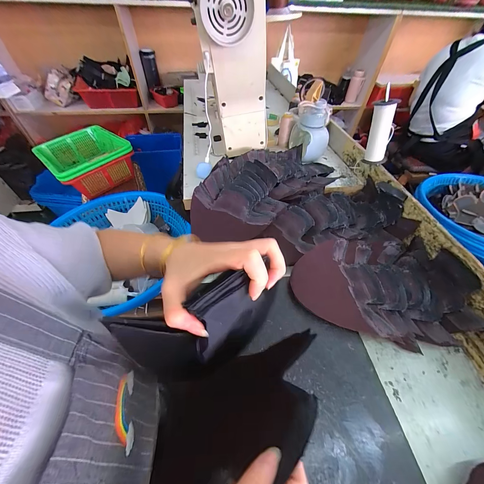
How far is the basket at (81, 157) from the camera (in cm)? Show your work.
Edges: (49, 171), (125, 139)
Real span ≈ 37.1 cm
Span in pixels = √((125 − 49)² + (171 − 139)²) = 82 px
Focal length ≈ 220 px
Distance = focal length × real span ÷ span in pixels = 220 × 37.1 ÷ 82 = 99.5 cm
